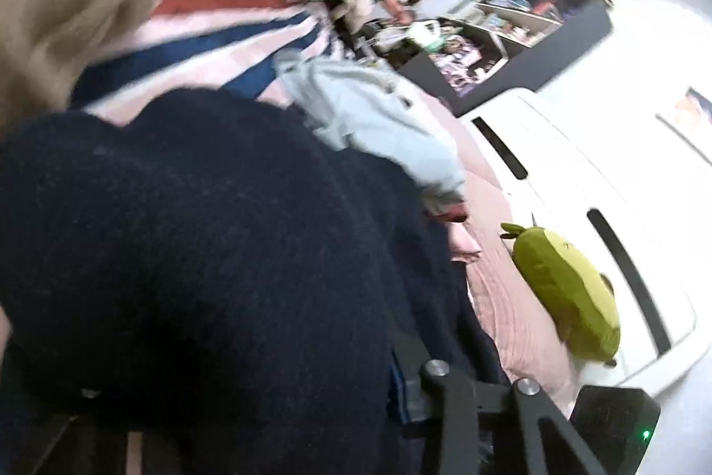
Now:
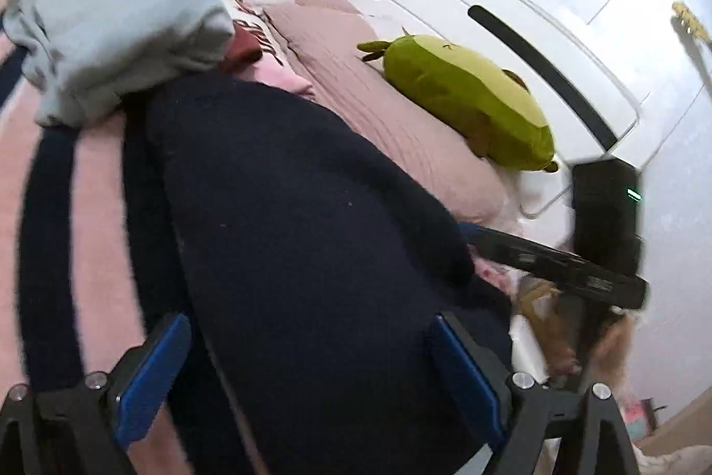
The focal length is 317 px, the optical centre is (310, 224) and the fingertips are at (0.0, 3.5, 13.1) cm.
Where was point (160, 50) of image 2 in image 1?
[425, 192]
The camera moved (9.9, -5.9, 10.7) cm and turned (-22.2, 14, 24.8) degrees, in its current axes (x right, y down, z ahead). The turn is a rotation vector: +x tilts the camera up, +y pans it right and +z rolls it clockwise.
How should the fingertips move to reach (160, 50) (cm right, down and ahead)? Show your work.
In image 1: (425, 192)
Lens distortion: too large to triangulate
Depth by eye ≈ 17.7 cm
Right of the camera ≈ -10.4 cm
Down from the camera ≈ -12.0 cm
From the fingertips = (right, down, depth) − fingertips = (-10.4, -12.0, 17.7) − (0.0, 3.5, 13.1) = (-10.4, -15.5, 4.6) cm
Is that point where the fingertips would close? no
